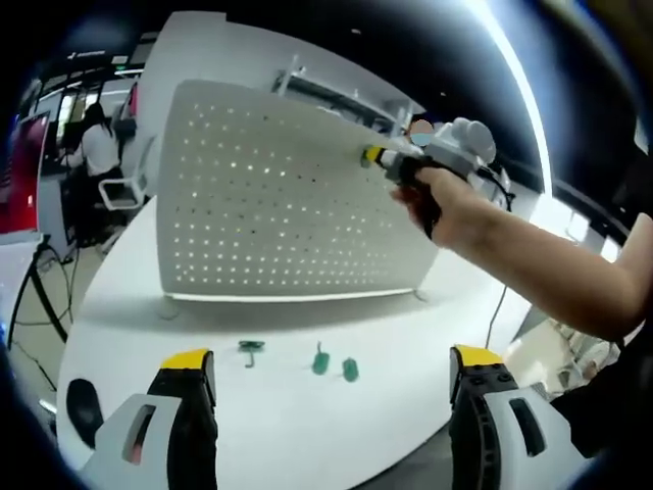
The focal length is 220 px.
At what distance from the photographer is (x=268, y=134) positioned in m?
0.27

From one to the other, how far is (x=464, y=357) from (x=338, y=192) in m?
0.33

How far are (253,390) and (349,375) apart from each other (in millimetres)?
161

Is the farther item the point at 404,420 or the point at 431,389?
the point at 431,389

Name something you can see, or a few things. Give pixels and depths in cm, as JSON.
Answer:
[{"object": "white counter", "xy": [306, 430], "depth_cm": 21.5}, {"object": "standing pegboard", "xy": [275, 195], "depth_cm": 32.5}]

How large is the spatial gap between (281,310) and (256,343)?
0.12 metres

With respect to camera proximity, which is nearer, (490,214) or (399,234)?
(490,214)

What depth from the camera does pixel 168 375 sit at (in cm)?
6.3

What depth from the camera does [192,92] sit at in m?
0.19

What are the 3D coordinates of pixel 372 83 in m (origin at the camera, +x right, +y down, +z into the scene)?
(0.633, -2.469, 2.482)

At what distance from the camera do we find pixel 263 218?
337 millimetres

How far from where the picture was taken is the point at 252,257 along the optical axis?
1.193ft

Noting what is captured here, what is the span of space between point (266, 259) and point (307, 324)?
0.488 feet

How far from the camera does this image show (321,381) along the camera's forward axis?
0.985 ft

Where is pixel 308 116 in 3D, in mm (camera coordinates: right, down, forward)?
(-32, -197, 279)

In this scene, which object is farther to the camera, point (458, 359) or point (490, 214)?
point (490, 214)

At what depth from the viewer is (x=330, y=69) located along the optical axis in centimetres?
217.0

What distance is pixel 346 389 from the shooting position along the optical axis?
11.70 inches
